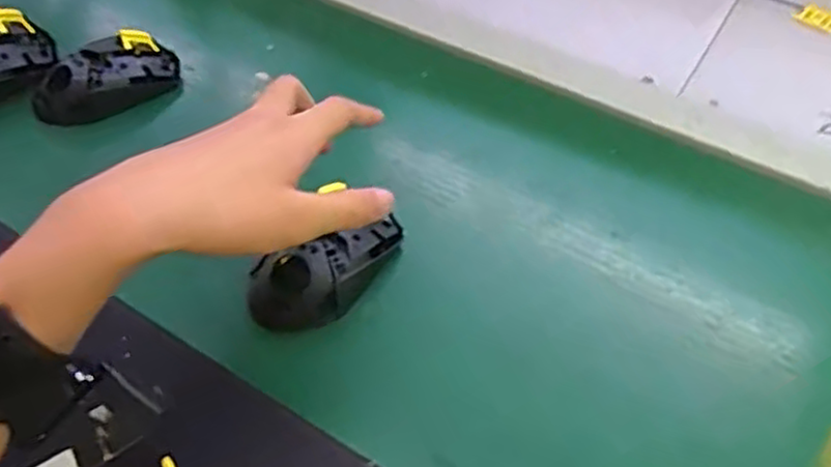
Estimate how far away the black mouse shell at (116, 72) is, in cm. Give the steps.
Edges: (33, 113), (176, 55)
Physical span ≈ 12.6 cm
Span in the image = √((176 - 33)² + (113 - 55)²) = 154 px
Focal length ≈ 760 px
Depth = focal length · physical span / span in the image = 760 · 12.6 / 154 = 62.2 cm
